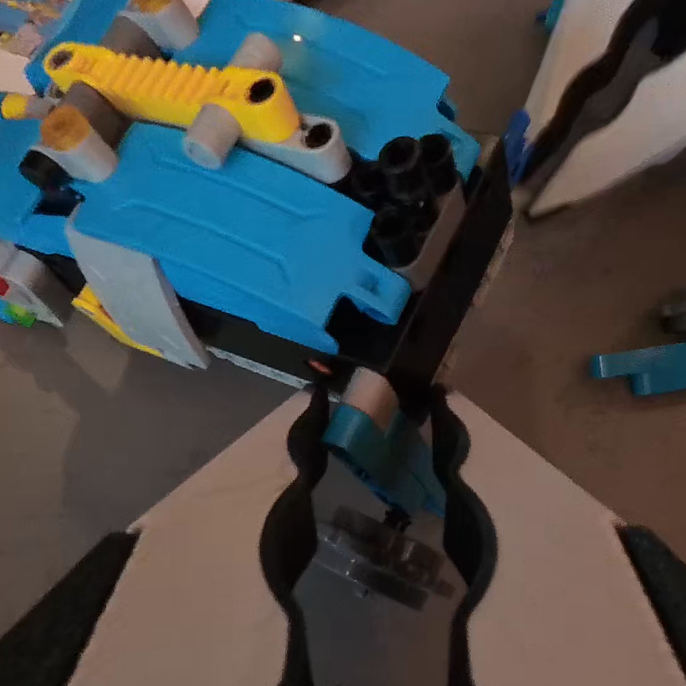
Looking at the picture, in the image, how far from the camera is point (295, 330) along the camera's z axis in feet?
0.414

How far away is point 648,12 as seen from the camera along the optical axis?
0.230 metres

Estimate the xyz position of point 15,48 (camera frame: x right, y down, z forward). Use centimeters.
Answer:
(-11.8, -10.3, 28.1)

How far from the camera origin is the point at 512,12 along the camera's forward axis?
366mm

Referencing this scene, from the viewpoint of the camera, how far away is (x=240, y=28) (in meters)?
0.143

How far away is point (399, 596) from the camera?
0.147m

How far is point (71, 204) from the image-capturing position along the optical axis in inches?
5.66

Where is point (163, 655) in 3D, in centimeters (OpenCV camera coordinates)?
(-2.0, 3.5, 7.2)

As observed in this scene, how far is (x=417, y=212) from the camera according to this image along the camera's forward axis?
12.5 cm

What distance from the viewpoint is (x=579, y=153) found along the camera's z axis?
0.224m

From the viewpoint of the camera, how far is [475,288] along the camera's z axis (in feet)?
0.492
